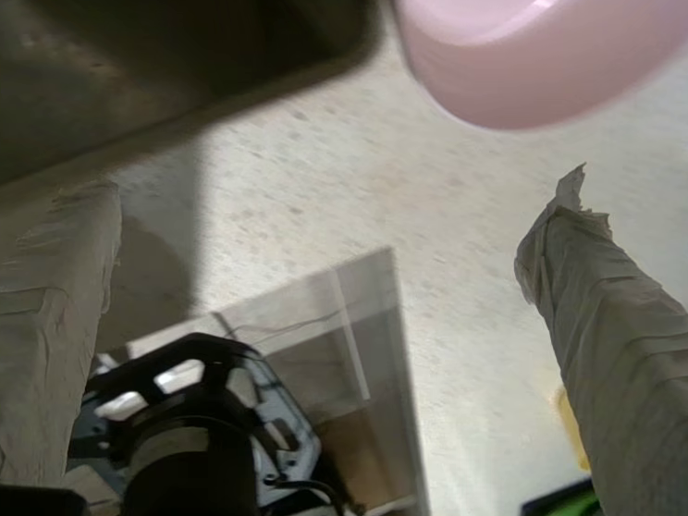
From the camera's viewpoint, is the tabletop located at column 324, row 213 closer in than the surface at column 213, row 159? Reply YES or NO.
NO.
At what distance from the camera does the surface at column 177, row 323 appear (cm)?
28.4 cm.
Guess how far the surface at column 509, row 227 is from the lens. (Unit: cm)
Maybe 31.8 cm.
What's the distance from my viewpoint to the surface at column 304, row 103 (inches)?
9.1 in.
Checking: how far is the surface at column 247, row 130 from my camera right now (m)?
The depth is 0.230 m.
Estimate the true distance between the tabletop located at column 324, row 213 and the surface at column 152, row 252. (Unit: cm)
About 7.8 cm apart.
